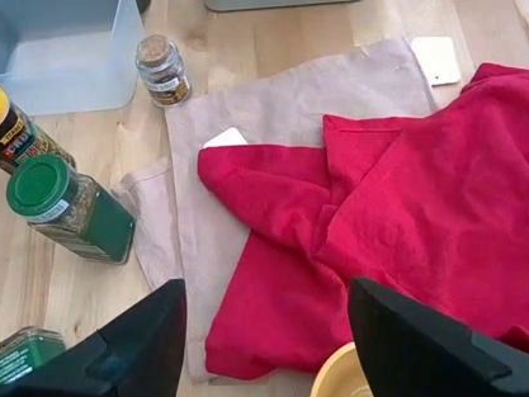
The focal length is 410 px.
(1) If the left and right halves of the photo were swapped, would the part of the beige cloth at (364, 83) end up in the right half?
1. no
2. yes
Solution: 1. no
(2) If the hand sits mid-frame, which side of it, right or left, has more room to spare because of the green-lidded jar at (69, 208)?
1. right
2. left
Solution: 1. right
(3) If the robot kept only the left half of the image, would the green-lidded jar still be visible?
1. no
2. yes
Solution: 2. yes
